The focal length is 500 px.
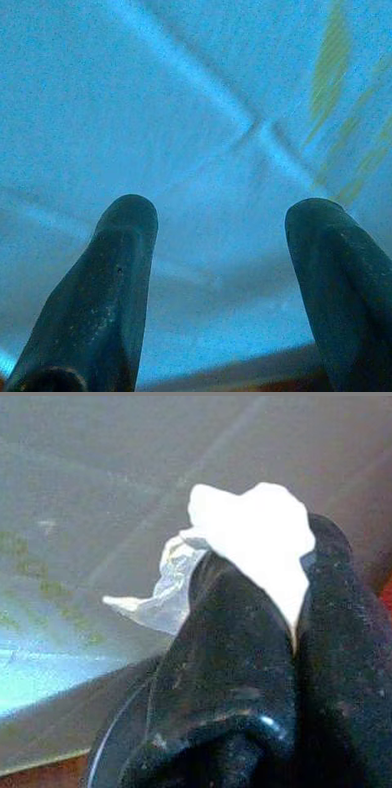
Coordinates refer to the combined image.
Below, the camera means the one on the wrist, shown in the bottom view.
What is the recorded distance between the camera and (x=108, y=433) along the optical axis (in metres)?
0.244

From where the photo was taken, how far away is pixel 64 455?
0.252 metres

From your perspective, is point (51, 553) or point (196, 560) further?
point (51, 553)

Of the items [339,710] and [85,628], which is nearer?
[339,710]

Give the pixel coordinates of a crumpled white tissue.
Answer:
(251, 536)

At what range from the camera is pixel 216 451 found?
268 mm

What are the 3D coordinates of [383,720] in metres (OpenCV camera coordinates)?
(0.021, 0.014, 0.053)

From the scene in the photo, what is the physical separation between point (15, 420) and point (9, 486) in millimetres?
45

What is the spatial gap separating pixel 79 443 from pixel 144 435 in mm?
31

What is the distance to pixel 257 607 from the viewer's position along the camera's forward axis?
61mm

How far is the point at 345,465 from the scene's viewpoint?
30.2 centimetres

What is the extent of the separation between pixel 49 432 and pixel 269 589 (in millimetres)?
203

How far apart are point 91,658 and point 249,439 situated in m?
0.298

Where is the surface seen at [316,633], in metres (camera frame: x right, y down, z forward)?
(0.015, 0.005, 0.060)

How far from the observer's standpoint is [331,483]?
31.4 cm

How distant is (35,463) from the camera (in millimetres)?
252

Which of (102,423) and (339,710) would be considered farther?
(102,423)

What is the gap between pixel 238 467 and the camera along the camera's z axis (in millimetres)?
283
